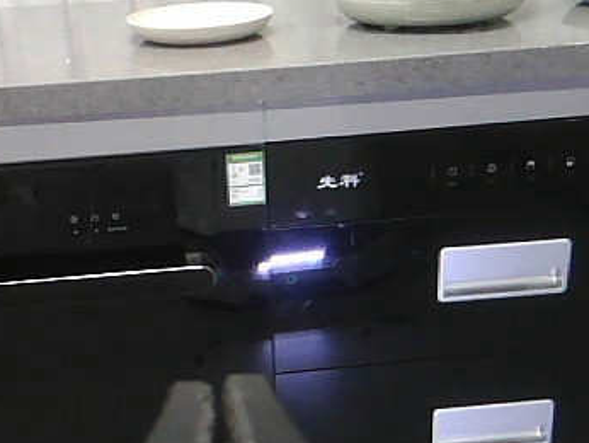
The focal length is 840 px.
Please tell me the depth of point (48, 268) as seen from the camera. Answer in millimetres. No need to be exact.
988 mm
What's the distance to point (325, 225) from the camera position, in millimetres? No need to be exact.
1026 mm
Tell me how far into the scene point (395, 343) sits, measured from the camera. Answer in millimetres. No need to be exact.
1106 mm
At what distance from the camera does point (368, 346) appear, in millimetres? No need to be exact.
1100 mm
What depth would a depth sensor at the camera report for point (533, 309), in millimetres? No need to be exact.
1116 mm
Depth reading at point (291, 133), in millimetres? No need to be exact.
974 mm
